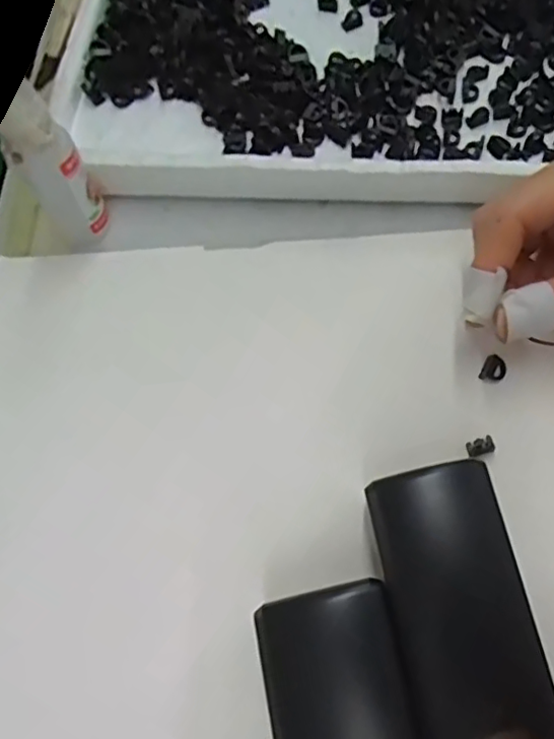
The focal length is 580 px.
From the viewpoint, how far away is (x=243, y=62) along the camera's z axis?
30.8 centimetres

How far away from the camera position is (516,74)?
0.282m

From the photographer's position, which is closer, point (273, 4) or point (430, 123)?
point (430, 123)

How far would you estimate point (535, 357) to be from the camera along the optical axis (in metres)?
0.227

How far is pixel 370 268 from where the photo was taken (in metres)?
0.269

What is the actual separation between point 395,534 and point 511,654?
53mm

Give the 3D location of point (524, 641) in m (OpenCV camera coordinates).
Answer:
(0.077, 0.085, 0.160)

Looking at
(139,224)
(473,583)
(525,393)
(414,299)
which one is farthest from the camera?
(139,224)

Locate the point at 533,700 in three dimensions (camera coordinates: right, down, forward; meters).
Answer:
(0.077, 0.100, 0.152)

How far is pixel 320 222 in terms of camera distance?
11.08 inches

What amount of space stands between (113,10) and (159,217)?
112 millimetres

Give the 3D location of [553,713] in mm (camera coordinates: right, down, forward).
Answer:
(82, 102, 148)

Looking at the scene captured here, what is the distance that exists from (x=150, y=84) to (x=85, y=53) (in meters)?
0.035

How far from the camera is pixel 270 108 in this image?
29.1 centimetres

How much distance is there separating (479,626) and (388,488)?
0.054 meters

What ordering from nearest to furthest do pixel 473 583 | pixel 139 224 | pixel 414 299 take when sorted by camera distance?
1. pixel 473 583
2. pixel 414 299
3. pixel 139 224

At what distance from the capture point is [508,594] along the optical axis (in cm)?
16.8

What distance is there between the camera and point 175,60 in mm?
314

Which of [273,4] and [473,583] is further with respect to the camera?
[273,4]

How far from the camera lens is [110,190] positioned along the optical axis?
0.990 ft

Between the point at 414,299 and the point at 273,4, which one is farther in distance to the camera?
the point at 273,4

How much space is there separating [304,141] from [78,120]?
107 mm

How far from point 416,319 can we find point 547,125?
0.356ft
